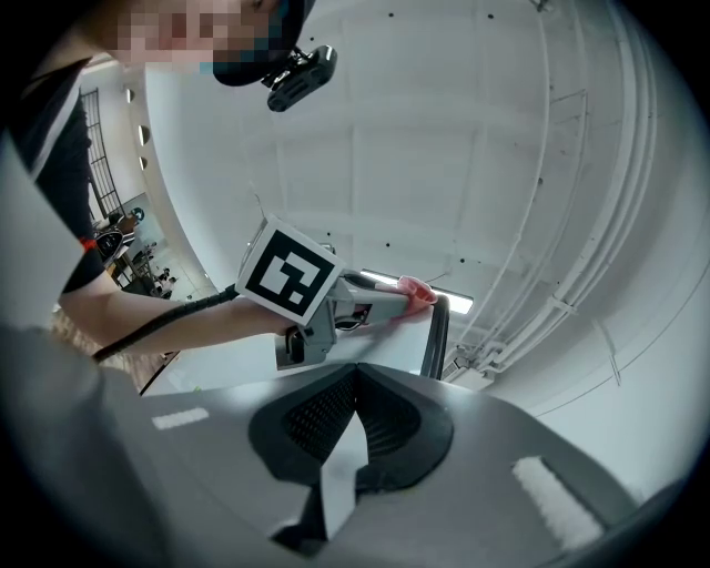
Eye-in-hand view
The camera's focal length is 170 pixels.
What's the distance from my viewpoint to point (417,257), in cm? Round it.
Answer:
235
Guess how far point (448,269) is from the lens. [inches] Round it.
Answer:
87
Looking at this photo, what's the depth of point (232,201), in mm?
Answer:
2892
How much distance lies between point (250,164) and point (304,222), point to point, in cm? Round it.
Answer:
178
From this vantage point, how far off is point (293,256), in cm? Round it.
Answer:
12
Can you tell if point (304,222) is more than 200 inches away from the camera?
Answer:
No
